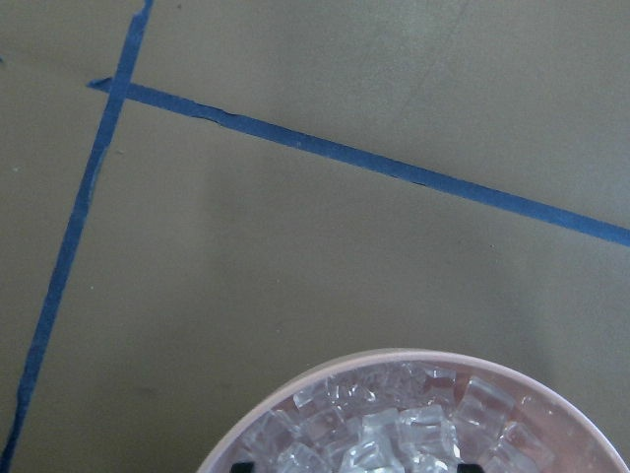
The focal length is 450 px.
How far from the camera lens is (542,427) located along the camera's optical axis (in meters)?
0.21

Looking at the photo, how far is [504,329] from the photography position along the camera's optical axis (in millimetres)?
278

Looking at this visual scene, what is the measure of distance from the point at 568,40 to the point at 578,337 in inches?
7.18

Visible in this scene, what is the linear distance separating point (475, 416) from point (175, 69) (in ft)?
0.84

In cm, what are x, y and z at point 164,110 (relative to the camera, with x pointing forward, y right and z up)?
(27.7, -9.2, 7.5)

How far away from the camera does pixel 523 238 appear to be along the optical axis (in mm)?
278

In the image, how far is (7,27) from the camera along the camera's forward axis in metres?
0.28

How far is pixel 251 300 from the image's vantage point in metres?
0.28

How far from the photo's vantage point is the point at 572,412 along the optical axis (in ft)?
0.59

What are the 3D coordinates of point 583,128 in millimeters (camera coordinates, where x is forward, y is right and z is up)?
(279, 164, 65)

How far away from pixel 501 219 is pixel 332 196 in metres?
0.10

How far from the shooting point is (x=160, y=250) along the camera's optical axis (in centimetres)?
27.6

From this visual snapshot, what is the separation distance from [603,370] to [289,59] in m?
0.27

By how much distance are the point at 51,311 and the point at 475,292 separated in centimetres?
25.8

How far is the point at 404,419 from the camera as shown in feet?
0.74

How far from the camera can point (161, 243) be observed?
0.907 ft

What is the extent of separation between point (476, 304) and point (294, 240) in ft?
0.39

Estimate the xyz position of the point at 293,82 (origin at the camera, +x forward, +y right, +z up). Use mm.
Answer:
(278, -14, 93)
